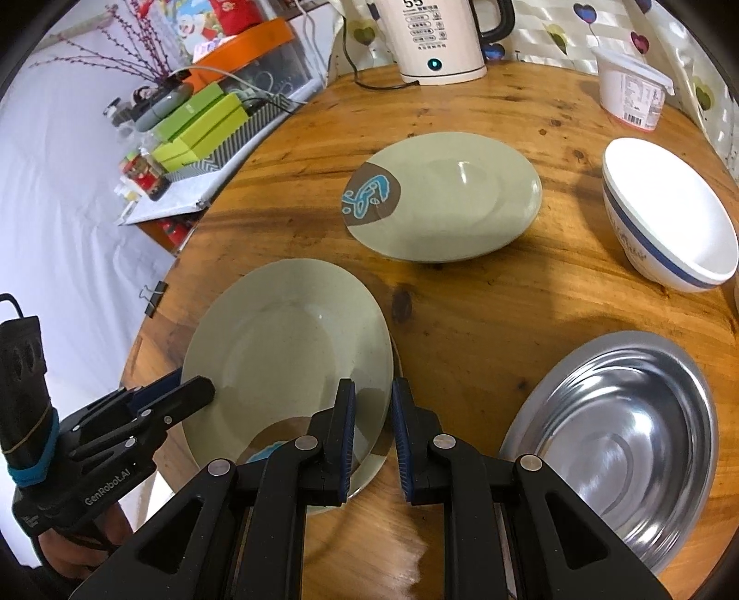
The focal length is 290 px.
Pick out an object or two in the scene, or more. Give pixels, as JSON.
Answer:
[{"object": "steel bowl", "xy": [619, 424]}]

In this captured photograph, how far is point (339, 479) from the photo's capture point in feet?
0.216

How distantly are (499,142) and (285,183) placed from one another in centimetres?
22.9

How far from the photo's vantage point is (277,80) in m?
0.480

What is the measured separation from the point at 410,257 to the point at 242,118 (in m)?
0.534

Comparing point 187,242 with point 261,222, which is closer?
point 261,222

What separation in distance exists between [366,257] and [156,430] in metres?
0.178

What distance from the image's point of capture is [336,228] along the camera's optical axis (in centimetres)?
22.6

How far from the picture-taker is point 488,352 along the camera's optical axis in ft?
0.475

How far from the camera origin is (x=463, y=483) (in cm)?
5.8

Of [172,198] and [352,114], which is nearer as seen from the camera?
[352,114]

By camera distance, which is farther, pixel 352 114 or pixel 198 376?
pixel 352 114

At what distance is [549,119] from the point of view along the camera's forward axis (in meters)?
0.212

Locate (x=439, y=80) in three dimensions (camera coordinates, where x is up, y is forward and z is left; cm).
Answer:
(34.4, 30.4, -10.4)

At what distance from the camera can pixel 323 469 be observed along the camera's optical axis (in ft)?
0.227

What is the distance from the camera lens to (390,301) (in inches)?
7.04

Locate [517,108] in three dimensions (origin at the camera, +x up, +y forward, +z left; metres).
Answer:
(0.241, 0.234, -0.175)

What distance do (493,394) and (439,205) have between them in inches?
5.29
